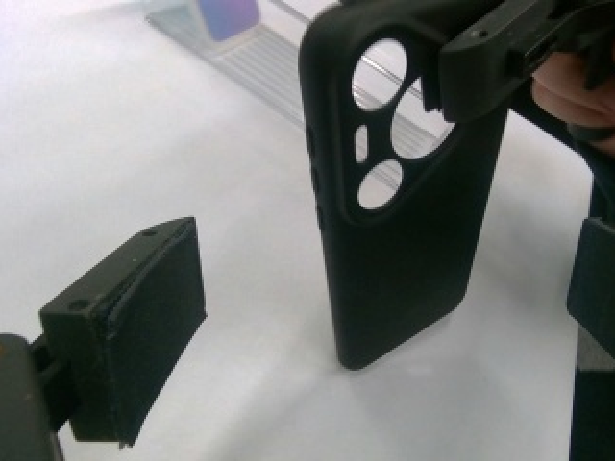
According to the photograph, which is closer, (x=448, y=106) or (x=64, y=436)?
(x=448, y=106)

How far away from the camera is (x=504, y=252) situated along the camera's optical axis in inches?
12.02

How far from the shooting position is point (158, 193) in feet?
0.79

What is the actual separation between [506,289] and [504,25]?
0.22 m

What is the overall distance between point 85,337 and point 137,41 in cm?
31.0

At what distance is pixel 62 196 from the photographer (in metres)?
0.22

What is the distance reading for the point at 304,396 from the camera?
19.7 cm

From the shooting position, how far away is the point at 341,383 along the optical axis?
0.21 meters

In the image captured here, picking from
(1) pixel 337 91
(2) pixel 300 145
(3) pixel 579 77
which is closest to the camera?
(1) pixel 337 91

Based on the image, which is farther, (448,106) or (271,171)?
(271,171)

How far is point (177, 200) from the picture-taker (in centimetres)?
24.3

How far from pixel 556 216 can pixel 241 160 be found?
0.919 feet

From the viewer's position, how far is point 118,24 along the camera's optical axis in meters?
0.32

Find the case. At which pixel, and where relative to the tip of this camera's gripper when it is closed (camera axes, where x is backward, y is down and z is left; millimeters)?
(404, 221), offset (-44, -5, -17)

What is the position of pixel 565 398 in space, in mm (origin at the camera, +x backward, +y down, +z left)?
(-242, 103, -158)

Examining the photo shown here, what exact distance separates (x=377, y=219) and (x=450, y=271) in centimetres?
8.0

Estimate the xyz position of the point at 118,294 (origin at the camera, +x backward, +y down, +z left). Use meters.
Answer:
(-0.071, 0.011, 0.031)

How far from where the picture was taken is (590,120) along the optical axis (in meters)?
0.17
